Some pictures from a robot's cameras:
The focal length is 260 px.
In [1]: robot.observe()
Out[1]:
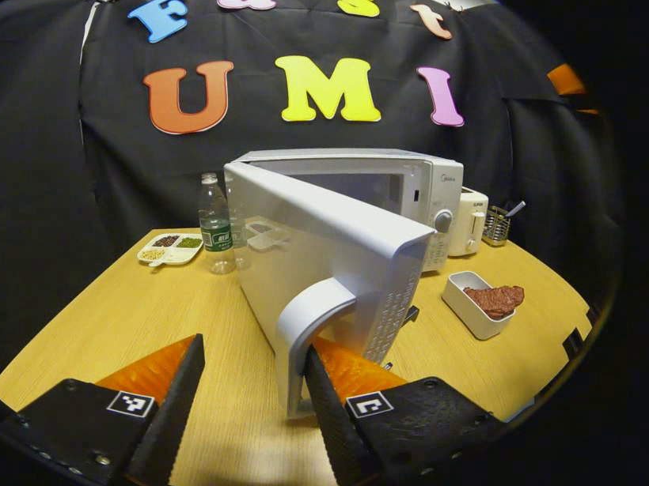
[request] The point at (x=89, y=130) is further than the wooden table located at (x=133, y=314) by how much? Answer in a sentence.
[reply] The front-to-back separation from the wooden table located at (x=133, y=314) back to the point at (x=89, y=130) is 0.159 m.
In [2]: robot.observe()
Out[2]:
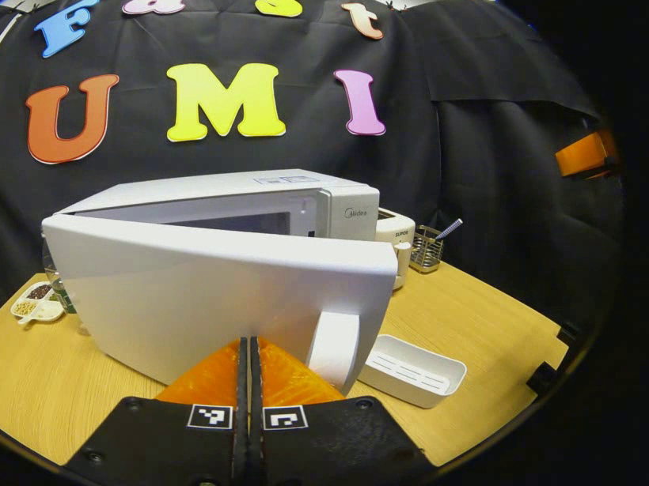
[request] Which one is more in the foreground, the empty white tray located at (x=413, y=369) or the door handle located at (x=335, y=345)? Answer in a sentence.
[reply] In the depth comparison of the empty white tray located at (x=413, y=369) and the door handle located at (x=335, y=345), the closer one is the door handle.
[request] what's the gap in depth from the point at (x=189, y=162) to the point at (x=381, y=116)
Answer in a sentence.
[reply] Relative to the point at (x=189, y=162), the point at (x=381, y=116) is further back by 0.215 m.
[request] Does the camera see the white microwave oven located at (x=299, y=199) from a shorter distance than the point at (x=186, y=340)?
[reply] No.
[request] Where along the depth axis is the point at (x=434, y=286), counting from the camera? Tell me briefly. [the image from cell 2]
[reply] The point at (x=434, y=286) is at a depth of 0.540 m.
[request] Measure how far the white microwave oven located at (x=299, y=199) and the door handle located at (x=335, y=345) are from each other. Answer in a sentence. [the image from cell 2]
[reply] As the crow flies, the white microwave oven located at (x=299, y=199) to the door handle located at (x=335, y=345) is 0.216 m.
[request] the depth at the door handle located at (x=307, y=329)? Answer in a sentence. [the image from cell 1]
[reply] The camera is separated from the door handle located at (x=307, y=329) by 0.114 m.
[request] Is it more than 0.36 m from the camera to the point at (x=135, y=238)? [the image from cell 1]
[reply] Yes.
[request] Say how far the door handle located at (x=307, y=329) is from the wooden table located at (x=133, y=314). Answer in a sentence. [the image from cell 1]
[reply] Measured in 3D, the distance from the door handle located at (x=307, y=329) to the wooden table located at (x=133, y=314) is 0.370 m.
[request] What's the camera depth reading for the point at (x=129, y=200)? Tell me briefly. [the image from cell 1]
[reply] The depth of the point at (x=129, y=200) is 0.642 m.
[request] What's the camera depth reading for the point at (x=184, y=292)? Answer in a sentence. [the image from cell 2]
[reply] The point at (x=184, y=292) appears at a camera distance of 0.135 m.
